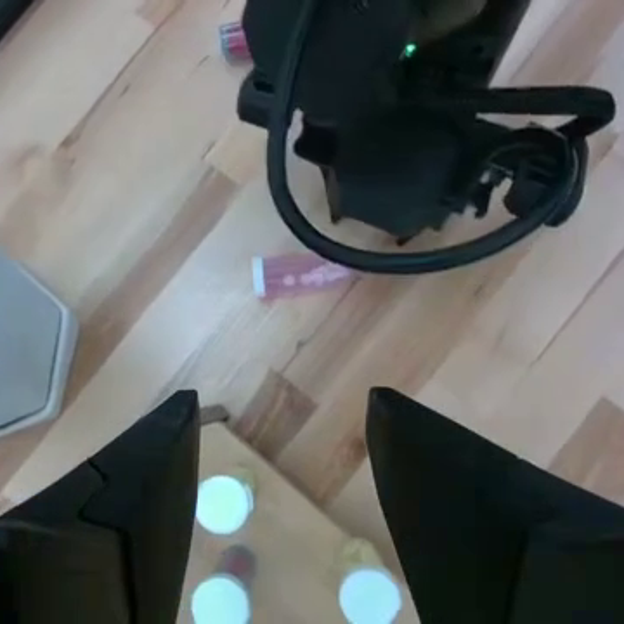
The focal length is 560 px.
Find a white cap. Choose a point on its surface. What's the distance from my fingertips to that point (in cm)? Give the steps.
Where the fingertips would meet: at (283, 415), depth ~ 11.0 cm
White cap: at (370, 597), depth ~ 24.8 cm
Forward = object depth - fingertip depth = 24.8 - 11.0 = 13.8 cm
Right of the fingertips ~ 5.2 cm
Down from the fingertips ~ 10.5 cm
Straight-line distance = sqrt(forward**2 + right**2 + down**2) = sqrt(13.8**2 + 5.2**2 + 10.5**2) = 18.1 cm
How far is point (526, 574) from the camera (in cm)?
5.8
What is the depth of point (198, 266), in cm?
38.8
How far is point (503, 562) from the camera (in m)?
0.062
